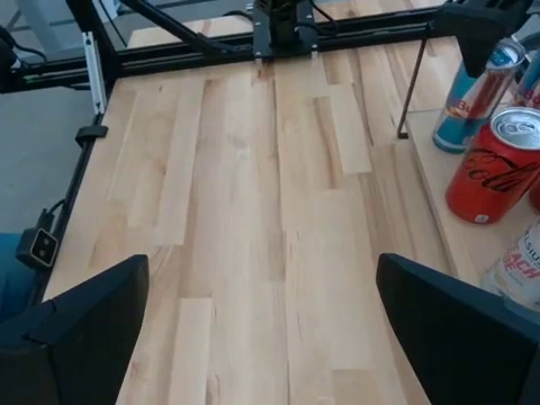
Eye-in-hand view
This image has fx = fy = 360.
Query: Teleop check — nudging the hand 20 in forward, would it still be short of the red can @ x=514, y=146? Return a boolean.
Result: false
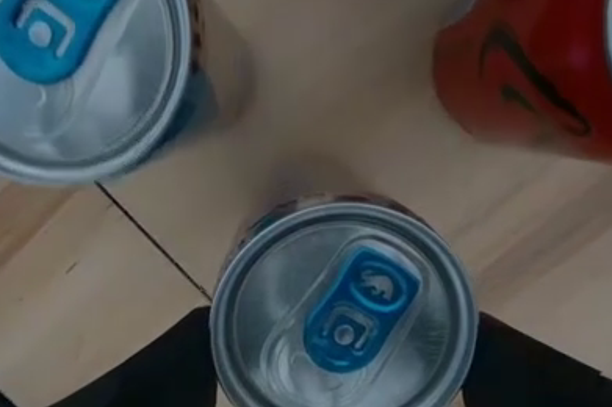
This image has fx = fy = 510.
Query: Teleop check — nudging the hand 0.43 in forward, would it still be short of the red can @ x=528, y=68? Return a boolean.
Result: true
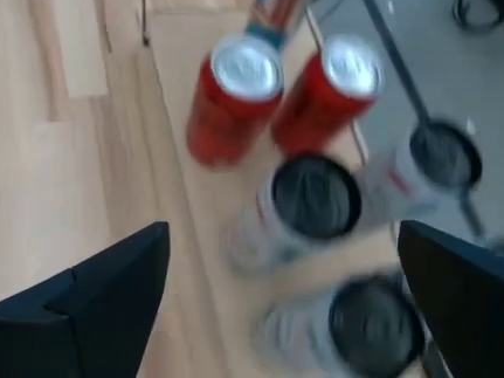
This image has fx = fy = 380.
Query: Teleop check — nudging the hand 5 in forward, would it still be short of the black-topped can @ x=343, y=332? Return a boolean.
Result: false
